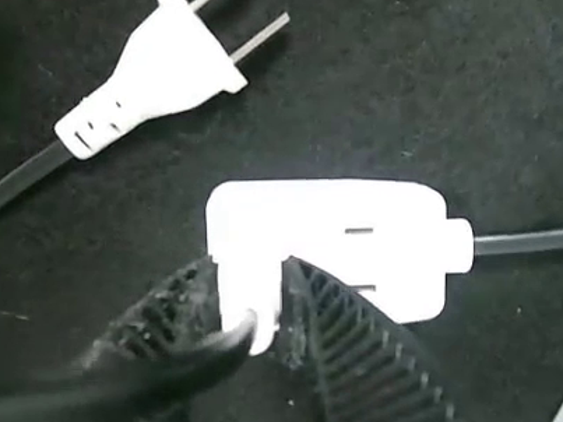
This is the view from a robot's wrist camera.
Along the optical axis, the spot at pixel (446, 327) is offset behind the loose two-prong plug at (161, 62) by 27 mm.
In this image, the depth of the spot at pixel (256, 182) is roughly 141 mm.
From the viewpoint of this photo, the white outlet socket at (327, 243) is 138 mm away.
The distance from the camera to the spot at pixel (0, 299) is 145 mm.
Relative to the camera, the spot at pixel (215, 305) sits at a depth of 121 mm.
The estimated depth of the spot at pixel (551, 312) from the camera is 151 mm.
